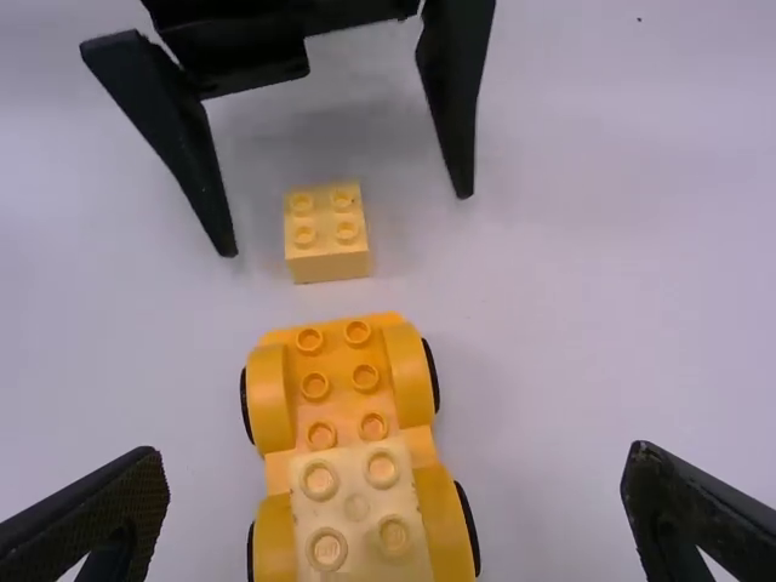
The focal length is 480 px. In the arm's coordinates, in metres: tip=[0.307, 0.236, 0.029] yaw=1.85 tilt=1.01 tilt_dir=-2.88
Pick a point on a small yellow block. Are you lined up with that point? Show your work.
Small yellow block: pixel (324, 223)
Going straight down, the gripper lands at: (390, 497)
Gap right in the image ~ -0.025 m
Gap up in the image ~ 0.106 m
Image right, in the arm's axes = (cos(yaw), sin(yaw)) = (cos(1.85), sin(1.85)) = (-0.276, 0.961)
Image up, in the arm's axes = (-sin(yaw), cos(yaw)) = (-0.961, -0.276)
Move = gap right * image right + gap up * image up = -0.025 * (-0.276, 0.961) + 0.106 * (-0.961, -0.276) = (-0.095, -0.053) m
Goal = tip + move = (0.307, 0.236) + (-0.095, -0.053) = (0.212, 0.183) m
Length of the move = sqrt((-0.095)**2 + (-0.053)**2) = 0.109 m
Lined up (within 0.02 m)? 0.109 >= 0.02, so no
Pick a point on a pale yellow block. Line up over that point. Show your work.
Pale yellow block: pixel (359, 532)
Going straight down, the gripper lands at: (390, 497)
Gap right in the image ~ -0.008 m
Gap up in the image ~ -0.008 m
Image right, in the arm's axes = (cos(yaw), sin(yaw)) = (cos(1.85), sin(1.85)) = (-0.276, 0.961)
Image up, in the arm's axes = (-sin(yaw), cos(yaw)) = (-0.961, -0.276)
Move = gap right * image right + gap up * image up = -0.008 * (-0.276, 0.961) + (-0.008) * (-0.961, -0.276) = (0.010, -0.005) m
Goal = tip + move = (0.307, 0.236) + (0.010, -0.005) = (0.317, 0.231) m
Length of the move = sqrt(0.010**2 + (-0.005)**2) = 0.011 m
Lined up before the move (within 0.02 m)? 0.011 < 0.02, so yes
